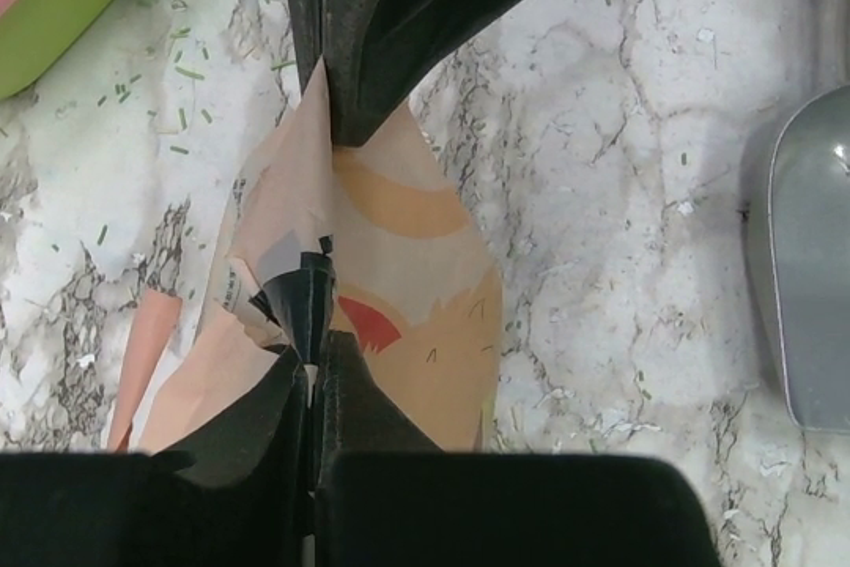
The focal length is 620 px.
gripper pushed 6.6 inches where it points... still short of the grey metal scoop?

No

My fingers vs the grey metal scoop: how far apart, left to right? Answer in inches.

Right: 8.0 inches

